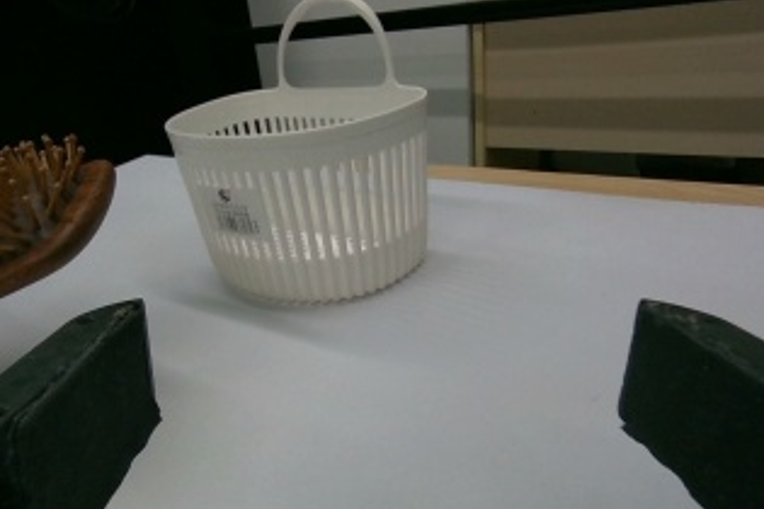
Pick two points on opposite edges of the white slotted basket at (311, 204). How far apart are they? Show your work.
Real size: about 14.2 cm
Edge pixels: (189, 198), (425, 115)
Size in pixels = sqrt((425 - 189)^2 + (198 - 115)^2) = 250 px
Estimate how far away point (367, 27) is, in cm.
117.6
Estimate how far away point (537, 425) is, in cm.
20.5
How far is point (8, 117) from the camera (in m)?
1.286
